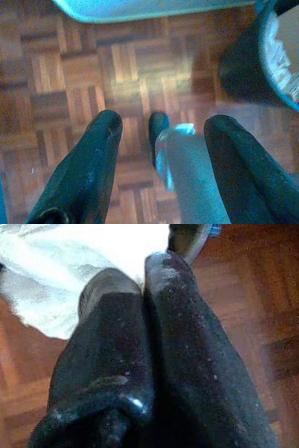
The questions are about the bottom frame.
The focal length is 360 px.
Guess how far point (18, 394) is from the lens. Give it in mm.
651
Measure the straight-line distance from point (18, 394) to point (296, 357). Give it in mm.
524
Seen from the camera, which is farther off, point (168, 361) or point (245, 285)?
point (245, 285)
Looking at this photo, is point (287, 260) farther from the camera than point (64, 268)? Write 1 for yes and 0 for no.
1
Let me check the distance from point (12, 403) to point (245, 285). Give it in mm.
482
Distance of point (12, 403) from the lens (mm)?
651
